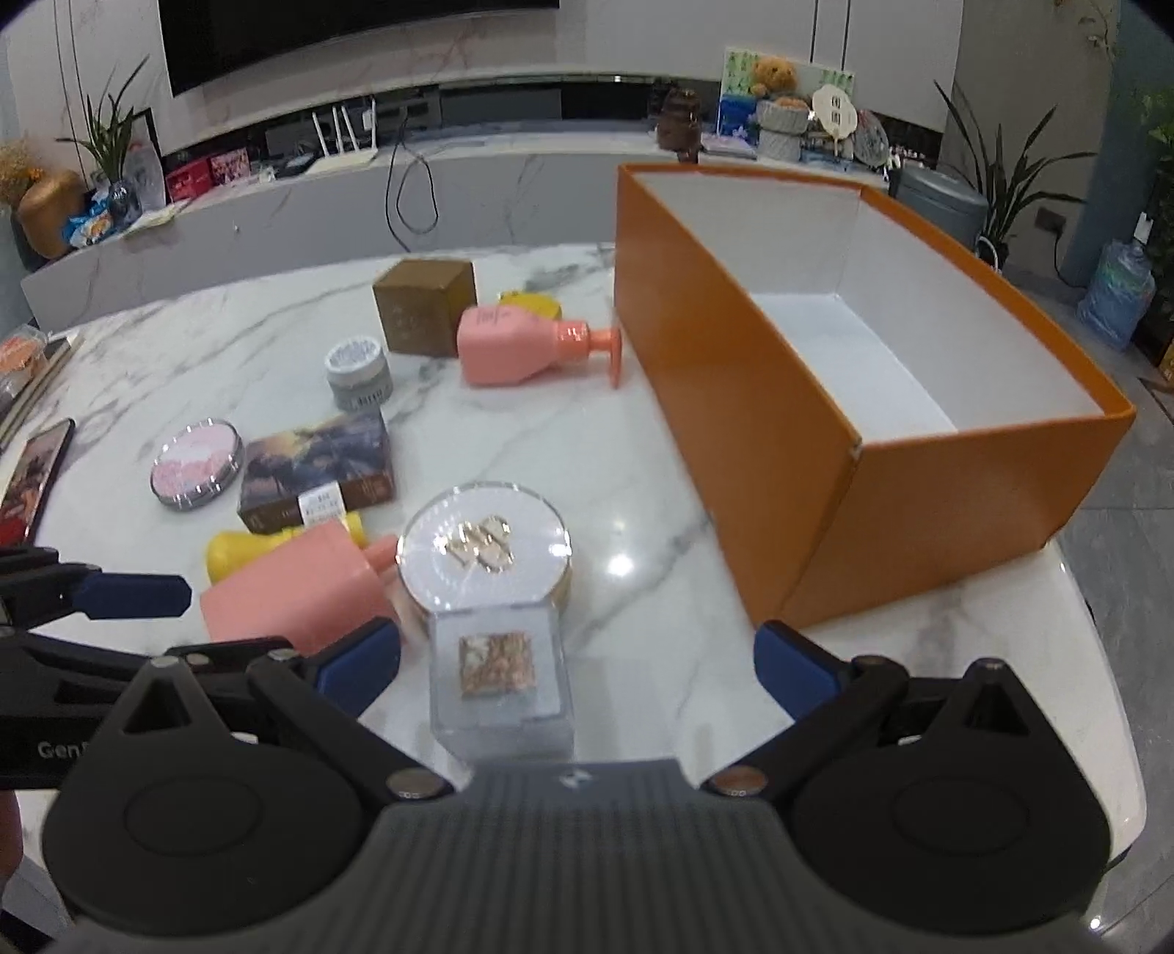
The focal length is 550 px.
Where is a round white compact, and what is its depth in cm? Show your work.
Pixel: (486, 544)
Edge pixels: (398, 551), (569, 543)
Size in pixels = sqrt((569 - 398)^2 + (551 - 543)^2) = 171 px
Actual size: about 7.5 cm
Distance from the camera = focal length * actual size / size in pixels = 550 * 7.5 / 171 = 24.1 cm
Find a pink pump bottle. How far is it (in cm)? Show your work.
Pixel: (503, 343)
Edge pixels: (457, 344), (620, 346)
Size in pixels = sqrt((620 - 457)^2 + (346 - 344)^2) = 163 px
Actual size: about 10.2 cm
Distance from the camera = focal length * actual size / size in pixels = 550 * 10.2 / 163 = 34.4 cm
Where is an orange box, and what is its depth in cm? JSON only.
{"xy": [882, 422], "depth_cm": 32.9}
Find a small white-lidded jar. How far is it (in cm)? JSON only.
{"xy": [356, 362], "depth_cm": 31.6}
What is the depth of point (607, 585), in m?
0.251
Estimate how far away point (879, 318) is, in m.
0.390
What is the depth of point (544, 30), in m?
1.088
